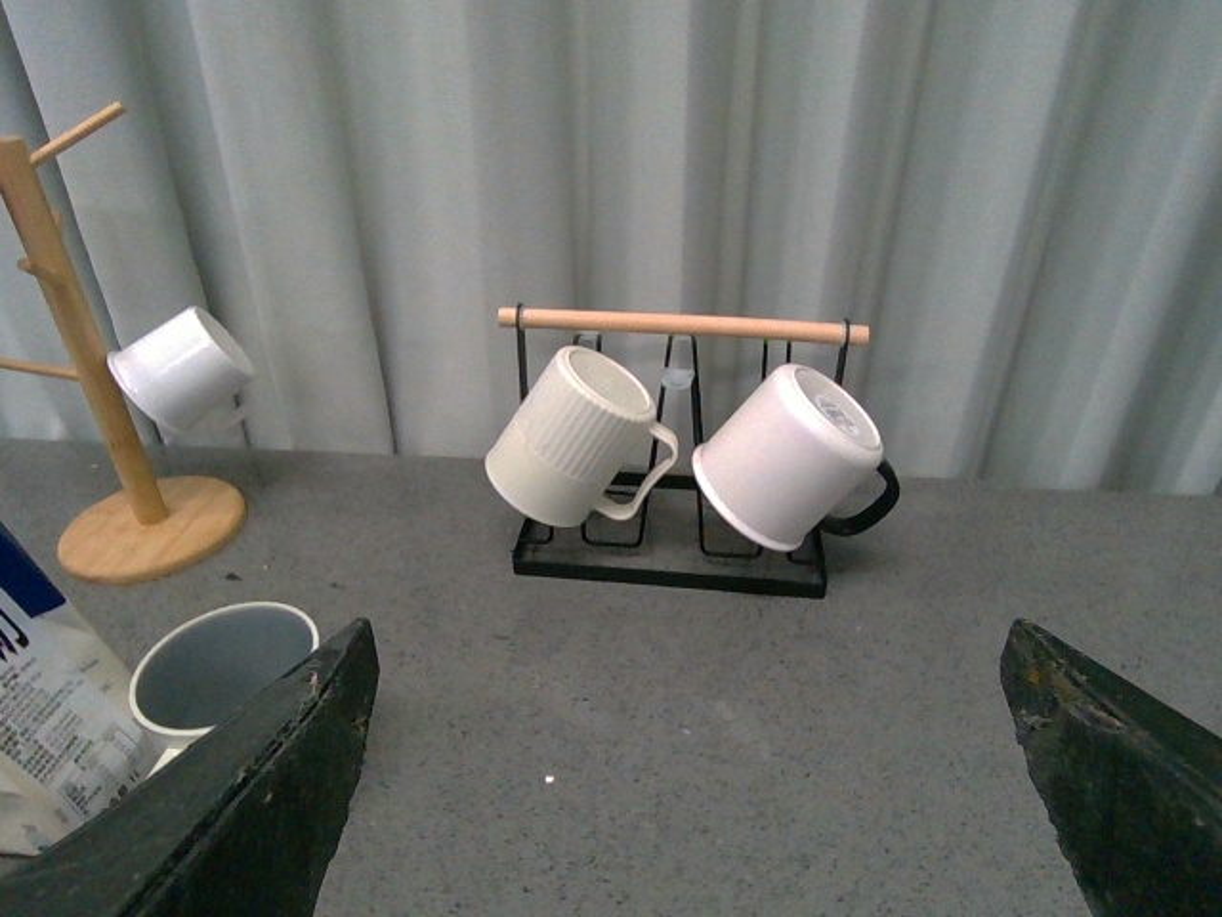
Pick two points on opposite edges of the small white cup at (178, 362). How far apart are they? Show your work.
Real size ~ 6.7 cm
Opposite edges: (158, 328), (208, 413)
Size in the image = sqrt((208 - 158)**2 + (413 - 328)**2) = 99 px
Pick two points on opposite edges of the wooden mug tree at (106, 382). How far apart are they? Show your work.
Real size ~ 28.6 cm
Opposite edges: (35, 151), (165, 573)
Size in the image = sqrt((165 - 35)**2 + (573 - 151)**2) = 442 px
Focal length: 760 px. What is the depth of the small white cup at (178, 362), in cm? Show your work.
Depth = focal length * real size / size in the image = 760 * 6.7 / 99 = 51.4 cm
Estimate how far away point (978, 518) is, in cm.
62.0
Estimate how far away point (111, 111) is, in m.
0.47
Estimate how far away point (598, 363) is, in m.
0.50
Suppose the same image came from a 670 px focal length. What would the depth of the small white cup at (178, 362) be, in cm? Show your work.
Depth = focal length * real size / size in the image = 670 * 6.7 / 99 = 45.3 cm
